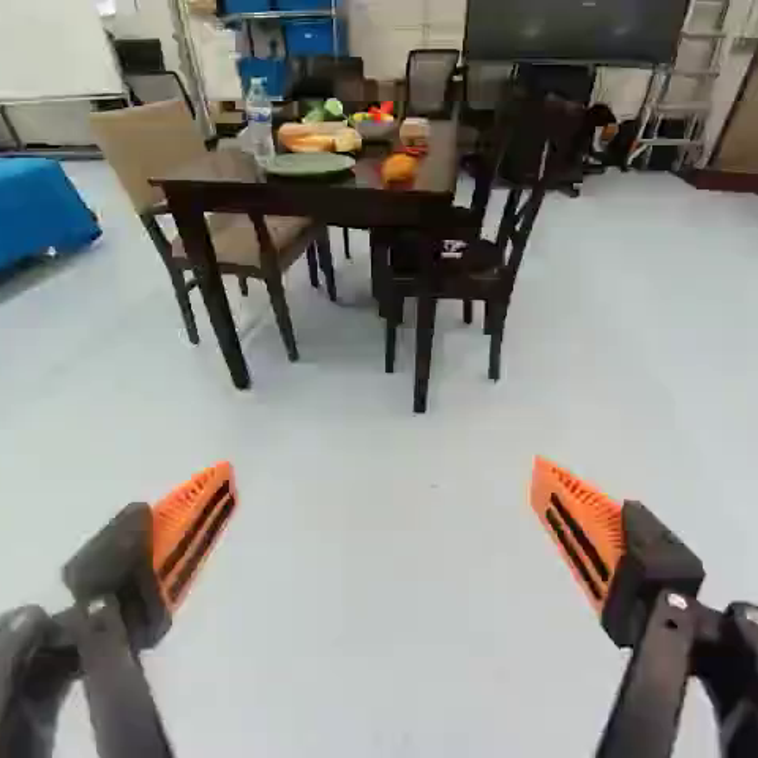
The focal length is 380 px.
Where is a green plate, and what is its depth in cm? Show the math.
Position in the image: (289, 165)
Edge pixels: (265, 166), (354, 162)
Size in the image = √((354 − 265)² + (166 − 162)²) = 89 px
Actual size ≈ 22.8 cm
Distance from the camera = focal length × actual size ÷ size in the image = 380 × 22.8 ÷ 89 = 97.3 cm
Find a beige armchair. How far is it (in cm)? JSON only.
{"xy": [144, 141], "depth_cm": 118.2}
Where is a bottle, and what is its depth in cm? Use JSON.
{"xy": [258, 101], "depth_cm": 96.5}
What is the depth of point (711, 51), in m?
3.38
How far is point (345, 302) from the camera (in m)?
1.91
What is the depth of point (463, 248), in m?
1.32
